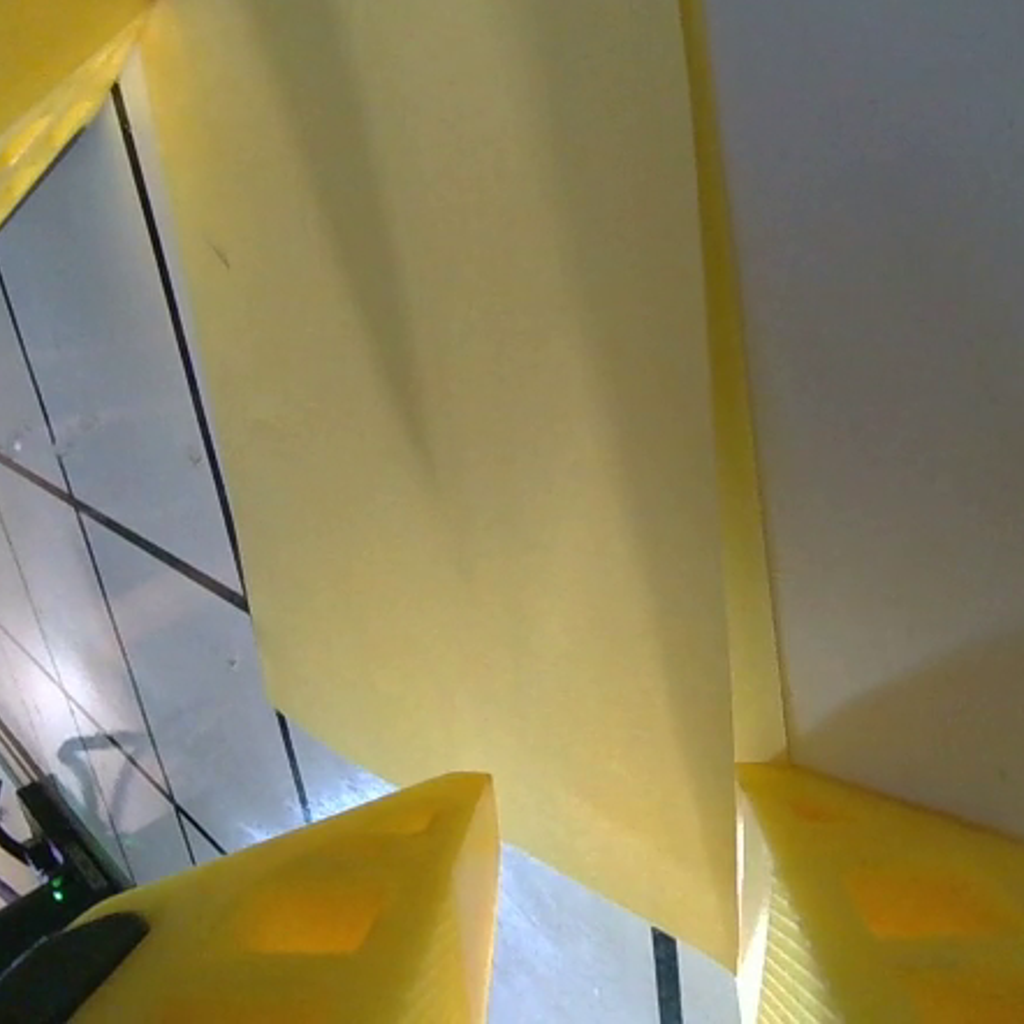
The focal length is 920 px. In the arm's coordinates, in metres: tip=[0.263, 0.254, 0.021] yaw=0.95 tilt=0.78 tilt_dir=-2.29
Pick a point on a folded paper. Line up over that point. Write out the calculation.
Folded paper: at (473, 425)
Spot straight below the gripper: (664, 771)
Gap right in the image ≈ -0.027 m
Gap up in the image ≈ 0.033 m
Image right, in the arm's axes = (cos(yaw), sin(yaw)) = (cos(0.95), sin(0.95)) = (0.582, 0.813)
Image up, in the arm's axes = (-sin(yaw), cos(yaw)) = (-0.813, 0.582)
Move = gap right × image right + gap up × image up = -0.027 × (0.582, 0.813) + 0.033 × (-0.813, 0.582) = (-0.043, -0.003) m
Target = tip + move = (0.263, 0.254) + (-0.043, -0.003) = (0.220, 0.251) m
Length of the move = √((-0.043)² + (-0.003)²) = 0.043 m
Already lined up (within 0.02 m)? 0.043 ≥ 0.02, so no
